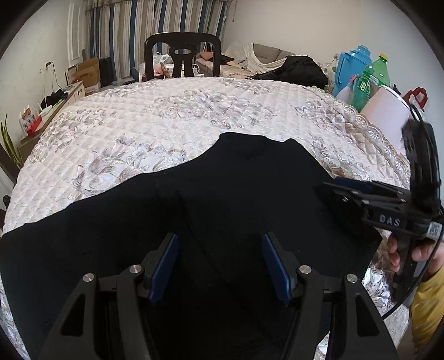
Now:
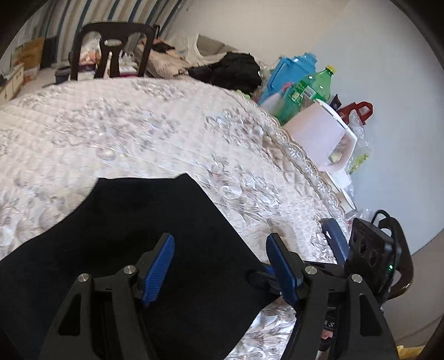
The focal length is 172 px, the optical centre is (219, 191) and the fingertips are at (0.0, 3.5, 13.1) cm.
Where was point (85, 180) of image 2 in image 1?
[206, 140]
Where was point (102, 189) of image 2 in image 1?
[231, 142]
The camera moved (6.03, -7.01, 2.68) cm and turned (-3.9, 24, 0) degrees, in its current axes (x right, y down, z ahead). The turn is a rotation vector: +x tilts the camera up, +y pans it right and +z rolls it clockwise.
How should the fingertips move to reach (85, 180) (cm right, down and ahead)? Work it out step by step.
Match in image 1: (206, 140)
Lens distortion: large, but it mostly cancels out here
With the camera's turn undone = (206, 140) rotated by (3.9, -24, 0) degrees = (125, 119)
Disparity in y = 119 - 180 = -61 px
Pixels from centre = 119 - 191 = -72 px
Depth = (focal length * move down - pixels from centre * move ahead) / disparity = (172 * (-7.01) - (-72) * 2.68) / (-61) = (-1205.72 - (-192.96)) / (-61) = -1012.76 / (-61) = 16.6 cm
Right of the camera: about -16.7 cm
Down from the camera: about -1.3 cm
From the fingertips = (right, down, depth) - fingertips = (-16.7, -1.3, 16.6) - (0.0, 3.5, 13.1) = (-16.7, -4.8, 3.5) cm
Between the fingers? no
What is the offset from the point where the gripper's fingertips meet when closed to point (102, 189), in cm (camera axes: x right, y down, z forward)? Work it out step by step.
Match in image 1: (231, 142)
Lens distortion: large, but it mostly cancels out here
With the camera's turn undone = (231, 142) rotated by (3.9, -24, 0) degrees = (156, 125)
Disparity in y = 125 - 189 = -64 px
Pixels from centre = 125 - 191 = -66 px
Depth = (focal length * move down - pixels from centre * move ahead) / disparity = (172 * (-7.01) - (-66) * 2.68) / (-64) = (-1205.72 - (-176.88)) / (-64) = -1028.84 / (-64) = 16.1 cm
Right of the camera: about -13.1 cm
Down from the camera: about -0.2 cm
From the fingertips = (right, down, depth) - fingertips = (-13.1, -0.2, 16.1) - (0.0, 3.5, 13.1) = (-13.1, -3.7, 3.0) cm
Between the fingers? no
